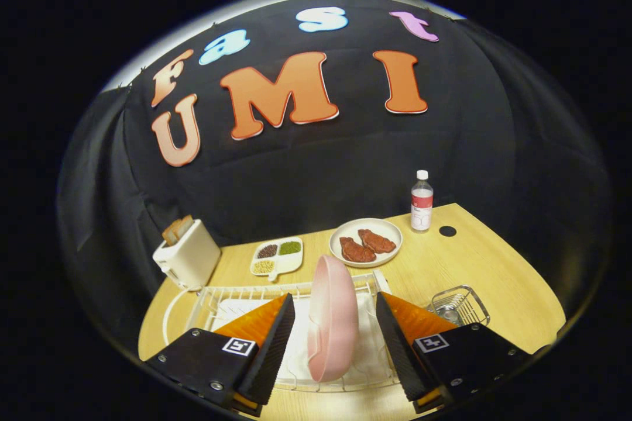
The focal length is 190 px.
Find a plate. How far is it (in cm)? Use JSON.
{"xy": [382, 227], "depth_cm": 54.4}
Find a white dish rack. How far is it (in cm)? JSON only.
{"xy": [226, 303], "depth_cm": 36.5}
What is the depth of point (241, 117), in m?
0.469
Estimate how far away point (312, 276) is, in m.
0.428
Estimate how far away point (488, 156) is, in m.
0.516
